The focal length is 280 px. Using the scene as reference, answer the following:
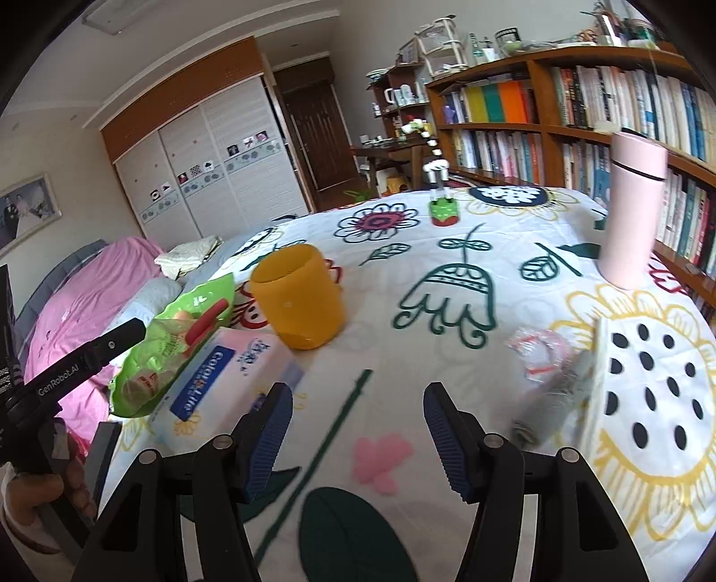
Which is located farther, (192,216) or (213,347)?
(192,216)

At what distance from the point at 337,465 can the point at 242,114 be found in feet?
11.647

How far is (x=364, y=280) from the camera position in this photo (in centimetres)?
31.8

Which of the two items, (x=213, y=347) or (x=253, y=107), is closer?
(x=213, y=347)

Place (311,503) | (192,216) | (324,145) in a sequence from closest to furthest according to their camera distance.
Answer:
(311,503) → (192,216) → (324,145)

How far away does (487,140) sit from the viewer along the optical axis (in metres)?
0.983

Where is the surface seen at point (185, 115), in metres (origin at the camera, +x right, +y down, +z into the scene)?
(-2.081, -2.393, 2.138)

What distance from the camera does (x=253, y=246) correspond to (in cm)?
55.9

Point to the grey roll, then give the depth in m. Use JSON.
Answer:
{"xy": [551, 403], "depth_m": 0.127}

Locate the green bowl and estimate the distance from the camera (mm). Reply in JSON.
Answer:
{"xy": [134, 390], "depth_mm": 201}

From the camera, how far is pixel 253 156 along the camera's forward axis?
8.859 feet

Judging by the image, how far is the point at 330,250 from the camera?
16.07 inches

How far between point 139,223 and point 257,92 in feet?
7.406

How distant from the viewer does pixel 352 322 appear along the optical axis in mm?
270

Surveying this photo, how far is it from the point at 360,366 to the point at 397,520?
0.416 feet

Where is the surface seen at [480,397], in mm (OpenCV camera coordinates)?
(83, 57, 172)

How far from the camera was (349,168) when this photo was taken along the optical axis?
4.747 m

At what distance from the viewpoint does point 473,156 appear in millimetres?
1152

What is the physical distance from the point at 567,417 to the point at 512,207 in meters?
0.358
